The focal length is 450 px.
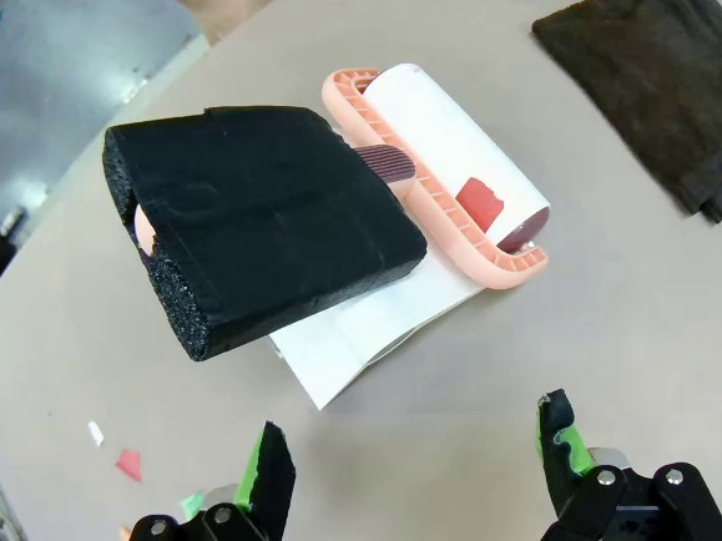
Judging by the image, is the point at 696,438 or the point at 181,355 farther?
the point at 181,355

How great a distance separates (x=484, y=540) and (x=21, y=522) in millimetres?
388

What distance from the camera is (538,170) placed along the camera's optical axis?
0.239m

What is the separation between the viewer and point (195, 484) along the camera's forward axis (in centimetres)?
25.0

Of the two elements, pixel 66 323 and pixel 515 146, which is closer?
pixel 515 146

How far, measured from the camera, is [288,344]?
22.0 centimetres

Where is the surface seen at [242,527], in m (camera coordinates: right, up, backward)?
(-0.024, -0.053, -0.080)

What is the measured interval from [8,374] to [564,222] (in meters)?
0.437

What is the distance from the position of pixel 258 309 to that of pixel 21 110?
1444 mm

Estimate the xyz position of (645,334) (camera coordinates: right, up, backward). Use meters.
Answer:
(0.156, -0.036, -0.213)

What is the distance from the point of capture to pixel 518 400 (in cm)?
22.2

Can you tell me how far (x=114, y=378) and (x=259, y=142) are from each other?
8.91 inches

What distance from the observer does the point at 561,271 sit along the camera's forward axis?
22.8 cm

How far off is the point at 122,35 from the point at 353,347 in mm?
1405

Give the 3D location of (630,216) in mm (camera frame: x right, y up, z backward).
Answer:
(153, 31, -224)

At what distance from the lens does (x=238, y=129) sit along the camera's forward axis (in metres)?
0.133

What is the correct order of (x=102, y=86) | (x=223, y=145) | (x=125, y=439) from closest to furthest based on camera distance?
(x=223, y=145)
(x=125, y=439)
(x=102, y=86)

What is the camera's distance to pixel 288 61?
28.3 cm

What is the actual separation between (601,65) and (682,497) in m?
0.258

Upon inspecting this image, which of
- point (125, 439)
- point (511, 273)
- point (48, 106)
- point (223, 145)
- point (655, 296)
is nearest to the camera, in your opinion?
point (223, 145)

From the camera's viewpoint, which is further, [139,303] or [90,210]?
[90,210]

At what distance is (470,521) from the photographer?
0.216 meters

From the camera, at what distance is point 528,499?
0.212 metres
